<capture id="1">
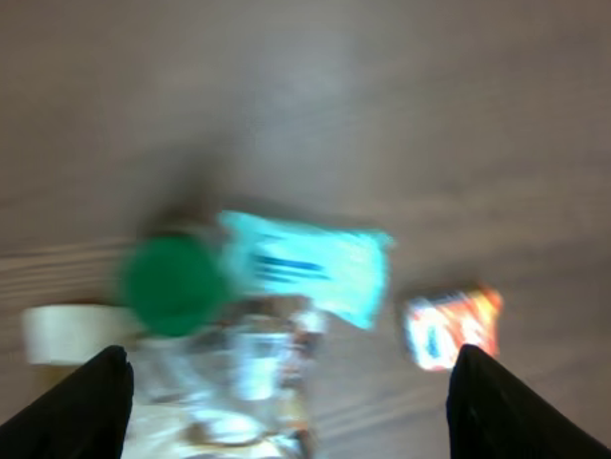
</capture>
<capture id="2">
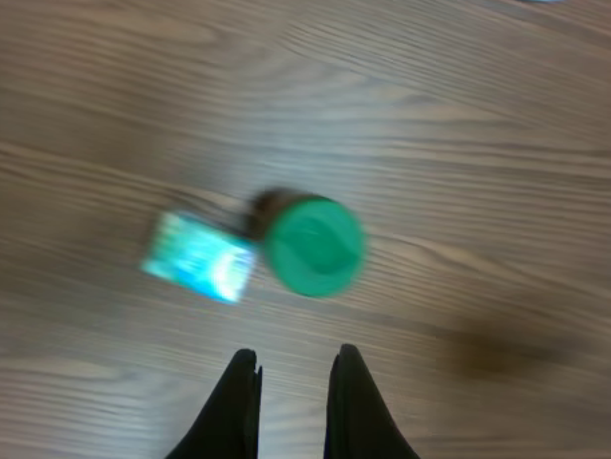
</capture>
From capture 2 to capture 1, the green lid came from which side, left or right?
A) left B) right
B
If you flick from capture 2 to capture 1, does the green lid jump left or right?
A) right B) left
B
